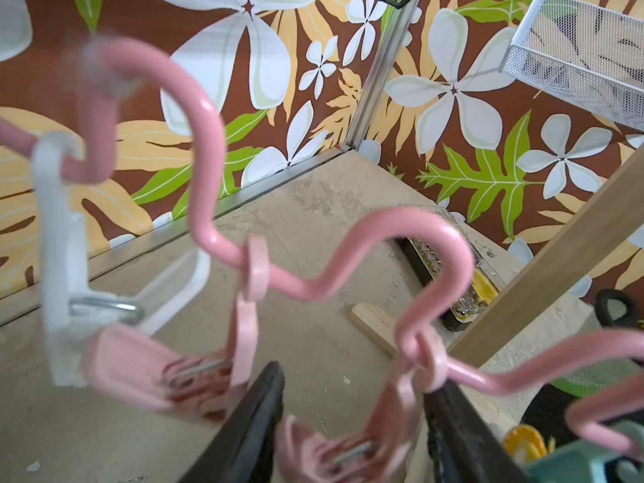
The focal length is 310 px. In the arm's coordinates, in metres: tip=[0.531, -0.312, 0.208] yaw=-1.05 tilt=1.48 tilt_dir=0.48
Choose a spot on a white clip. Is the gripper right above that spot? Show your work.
White clip: at (67, 298)
Where the gripper would land: (357, 376)
Error right in the picture ~ -0.083 m
Error up in the picture ~ 0.005 m
Picture right, in the arm's axes = (cos(yaw), sin(yaw)) = (cos(-1.05), sin(-1.05)) = (0.498, -0.867)
Picture up, in the arm's axes = (-sin(yaw), cos(yaw)) = (0.867, 0.498)
Move = error right * picture right + error up * picture up = -0.083 * (0.498, -0.867) + 0.005 * (0.867, 0.498) = (-0.037, 0.074) m
New position = tip + move = (0.531, -0.312) + (-0.037, 0.074) = (0.494, -0.238) m
Distance to move = sqrt((-0.037)**2 + 0.074**2) = 0.083 m
Lined up (within 0.02 m)? 0.083 >= 0.02, so no
